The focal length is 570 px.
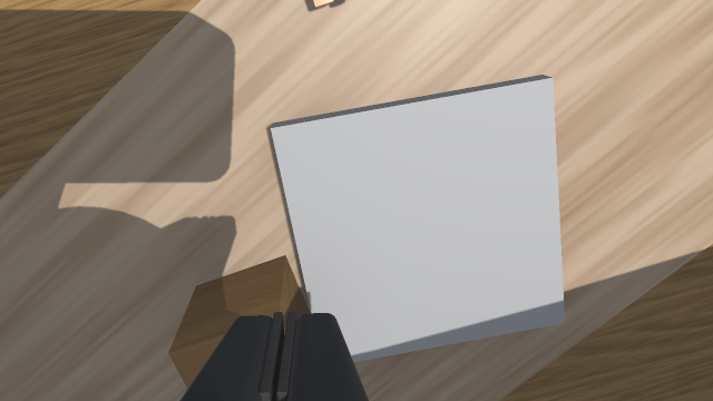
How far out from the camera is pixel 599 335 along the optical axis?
0.253m

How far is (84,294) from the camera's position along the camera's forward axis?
0.228 meters

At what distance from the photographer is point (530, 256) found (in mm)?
227

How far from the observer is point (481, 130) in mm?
208

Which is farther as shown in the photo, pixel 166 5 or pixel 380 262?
pixel 380 262

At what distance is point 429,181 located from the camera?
8.39 inches

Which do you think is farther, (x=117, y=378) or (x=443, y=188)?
(x=117, y=378)

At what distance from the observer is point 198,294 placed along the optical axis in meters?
0.221

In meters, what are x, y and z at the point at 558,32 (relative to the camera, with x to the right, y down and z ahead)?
(0.074, -0.061, 0.208)

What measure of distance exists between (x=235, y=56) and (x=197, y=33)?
0.048 feet

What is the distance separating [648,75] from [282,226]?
0.152 m

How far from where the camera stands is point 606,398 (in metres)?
0.265

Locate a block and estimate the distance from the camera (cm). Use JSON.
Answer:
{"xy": [230, 303], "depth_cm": 20.5}

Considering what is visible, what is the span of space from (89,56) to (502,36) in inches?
5.79

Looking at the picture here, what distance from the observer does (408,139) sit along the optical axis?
20.7 cm

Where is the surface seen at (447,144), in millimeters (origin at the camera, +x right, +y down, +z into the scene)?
(33, -21, 209)

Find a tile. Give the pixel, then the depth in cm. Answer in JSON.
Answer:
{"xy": [429, 215], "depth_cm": 21.8}

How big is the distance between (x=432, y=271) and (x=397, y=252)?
0.017 metres

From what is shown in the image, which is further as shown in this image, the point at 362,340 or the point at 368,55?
the point at 362,340
